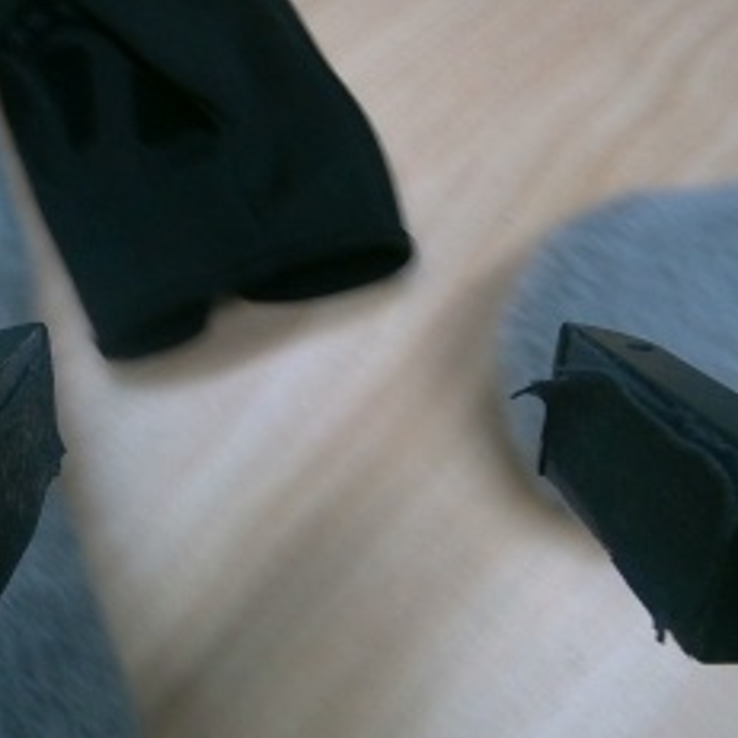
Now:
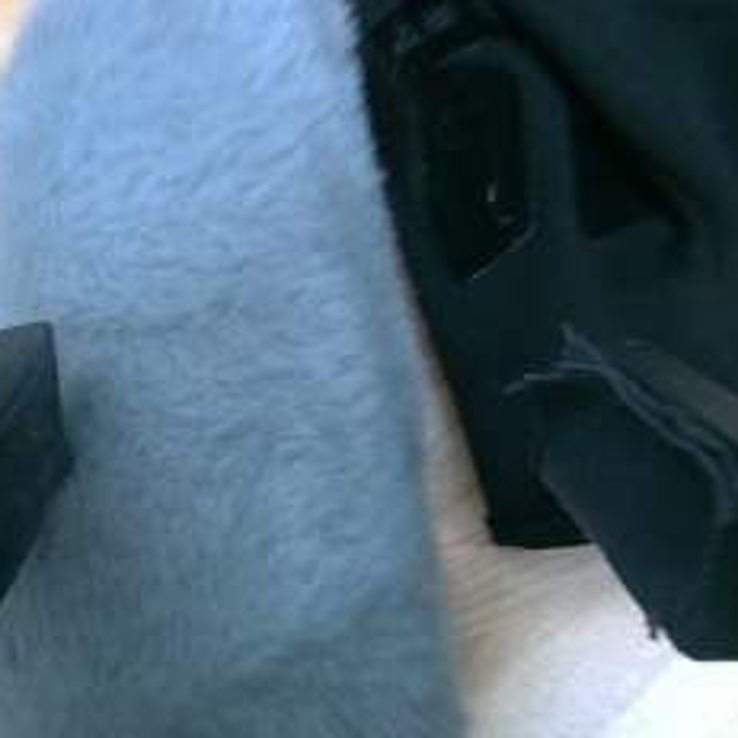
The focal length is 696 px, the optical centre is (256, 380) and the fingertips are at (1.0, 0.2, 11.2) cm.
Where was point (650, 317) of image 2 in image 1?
[190, 188]
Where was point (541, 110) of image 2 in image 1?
[109, 69]
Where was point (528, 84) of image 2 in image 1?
[100, 55]
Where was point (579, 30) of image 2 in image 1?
[136, 17]
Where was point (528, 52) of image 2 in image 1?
[102, 35]
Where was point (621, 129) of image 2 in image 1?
[166, 75]
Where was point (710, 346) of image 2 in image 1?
[231, 199]
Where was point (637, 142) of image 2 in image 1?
[177, 82]
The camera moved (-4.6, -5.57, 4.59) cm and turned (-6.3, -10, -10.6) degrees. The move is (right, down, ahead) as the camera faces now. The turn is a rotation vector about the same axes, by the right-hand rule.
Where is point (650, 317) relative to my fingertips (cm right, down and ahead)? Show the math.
In image 1: (190, 188)
Lens distortion: small
Without the rotation = (190, 188) rotated by (6.3, 10, 10.6) degrees = (356, 104)
Disparity in x = 356 - 650 = -294 px
Pixels from centre = 356 - 256 = 100 px
Depth = (focal length * move right - pixels from centre * move ahead) / disparity = (696 * (-4.6) - 100 * 4.59) / (-294) = (-3201.6 - 459) / (-294) = -3660.6 / (-294) = 12.5 cm
Right of the camera = (x - centre x) * depth / focal length = (650 - 256) * 12.5 / 696 = 7.1 cm
Down from the camera = (y - centre y) * depth / focal length = (317 - 380) * 12.5 / 696 = -1.1 cm
From the fingertips = (right, down, depth) - fingertips = (7.1, -1.1, 12.5) - (1.0, 0.2, 11.2) = (6.1, -1.3, 1.3) cm
Between the fingers? no
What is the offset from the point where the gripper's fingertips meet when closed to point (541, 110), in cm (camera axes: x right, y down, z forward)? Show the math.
In image 1: (109, 69)
Lens distortion: small
Without the rotation = (109, 69) rotated by (6.3, 10, 10.6) degrees = (296, -34)
Disparity in x = 296 - 541 = -245 px
Pixels from centre = 296 - 256 = 40 px
Depth = (focal length * move right - pixels from centre * move ahead) / disparity = (696 * (-4.6) - 40 * 4.59) / (-245) = (-3201.6 - 183.6) / (-245) = -3385.2 / (-245) = 13.8 cm
Right of the camera = (x - centre x) * depth / focal length = (541 - 256) * 13.8 / 696 = 5.7 cm
Down from the camera = (y - centre y) * depth / focal length = (110 - 380) * 13.8 / 696 = -5.4 cm
From the fingertips = (right, down, depth) - fingertips = (5.7, -5.4, 13.8) - (1.0, 0.2, 11.2) = (4.7, -5.6, 2.6) cm
Between the fingers? no
